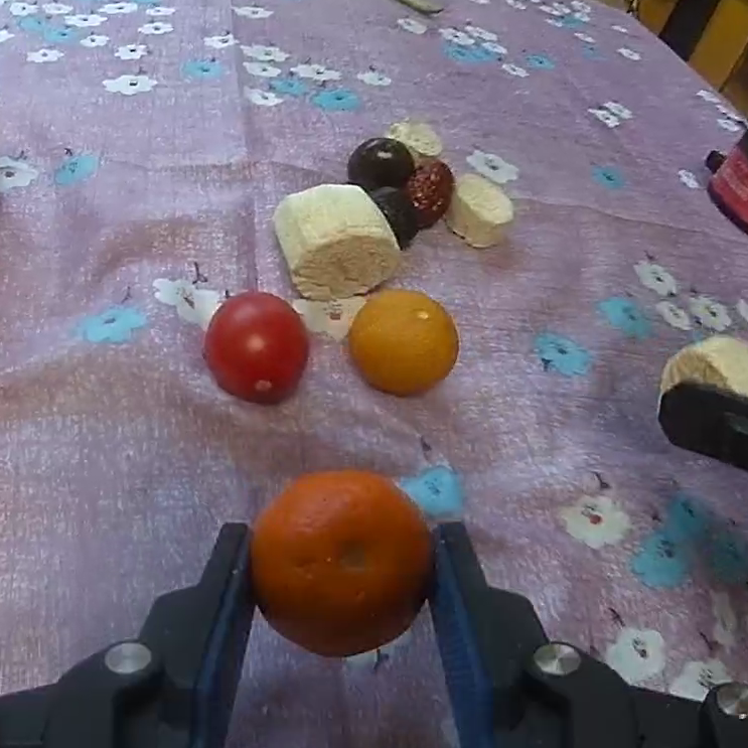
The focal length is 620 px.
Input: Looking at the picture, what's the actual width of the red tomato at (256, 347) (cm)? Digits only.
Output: 2.8
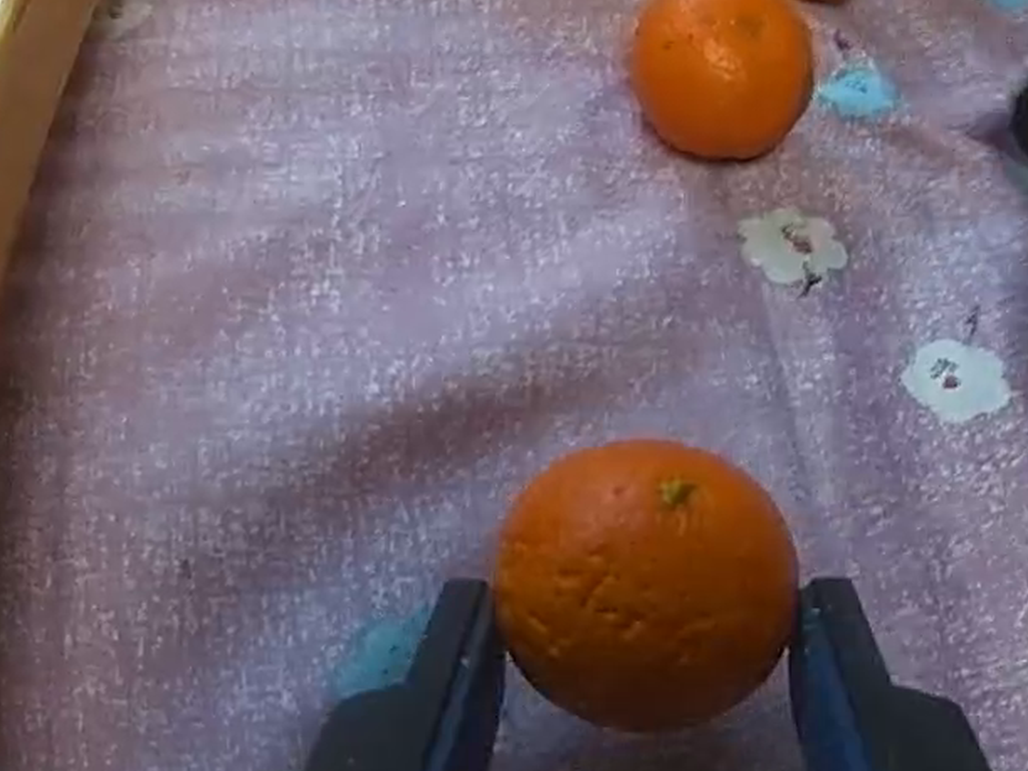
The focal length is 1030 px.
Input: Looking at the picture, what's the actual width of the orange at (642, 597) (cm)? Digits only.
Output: 3.3
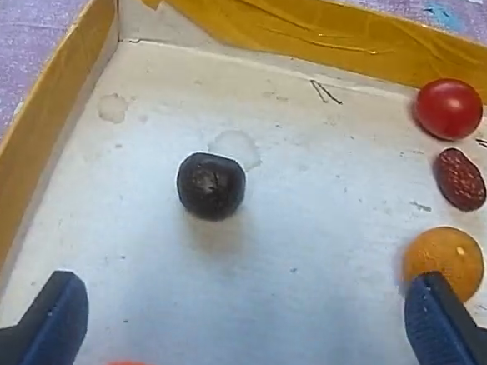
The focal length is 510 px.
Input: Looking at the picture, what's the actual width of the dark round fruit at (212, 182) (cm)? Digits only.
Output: 2.5
